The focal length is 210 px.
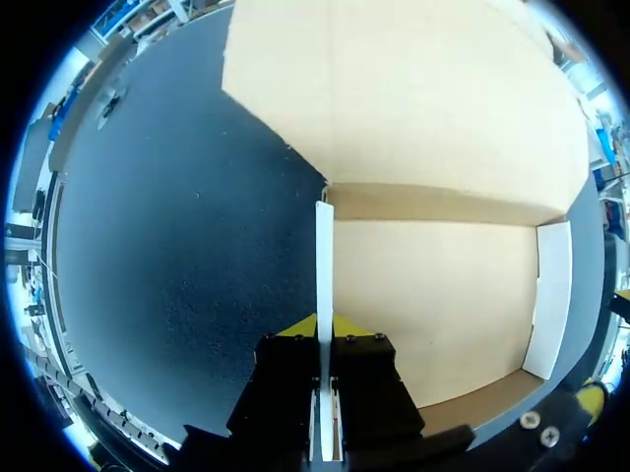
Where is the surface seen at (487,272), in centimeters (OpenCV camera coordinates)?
(11.8, 2.1, 11.5)

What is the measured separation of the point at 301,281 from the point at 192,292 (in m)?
0.077

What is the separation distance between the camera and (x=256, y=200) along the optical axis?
12.0cm

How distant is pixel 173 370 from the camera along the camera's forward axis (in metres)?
0.113

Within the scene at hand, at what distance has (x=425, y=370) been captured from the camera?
113mm

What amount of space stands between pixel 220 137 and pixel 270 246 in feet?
0.304

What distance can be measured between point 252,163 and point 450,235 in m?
0.136

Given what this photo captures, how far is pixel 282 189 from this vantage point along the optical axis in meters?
0.121

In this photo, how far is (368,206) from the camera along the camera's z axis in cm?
11.6

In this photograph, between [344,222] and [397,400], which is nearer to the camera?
[397,400]

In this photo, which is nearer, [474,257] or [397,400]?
[397,400]

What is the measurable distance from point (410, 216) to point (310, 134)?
0.269 ft

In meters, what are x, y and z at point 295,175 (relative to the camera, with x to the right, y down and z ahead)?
(-0.018, -0.041, 0.121)

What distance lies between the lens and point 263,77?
0.126m

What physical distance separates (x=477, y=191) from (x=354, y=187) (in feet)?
0.298

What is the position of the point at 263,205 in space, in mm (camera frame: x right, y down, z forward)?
(-37, -23, 120)

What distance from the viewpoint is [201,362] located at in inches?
4.47

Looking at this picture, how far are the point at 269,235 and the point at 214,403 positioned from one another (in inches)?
5.74

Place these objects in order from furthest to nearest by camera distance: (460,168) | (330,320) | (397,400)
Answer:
(460,168) > (330,320) > (397,400)

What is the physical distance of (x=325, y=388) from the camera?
3.32 inches

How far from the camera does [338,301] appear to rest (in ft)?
0.379

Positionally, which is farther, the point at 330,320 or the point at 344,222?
the point at 344,222

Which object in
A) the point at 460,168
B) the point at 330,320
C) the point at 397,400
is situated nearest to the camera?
the point at 397,400
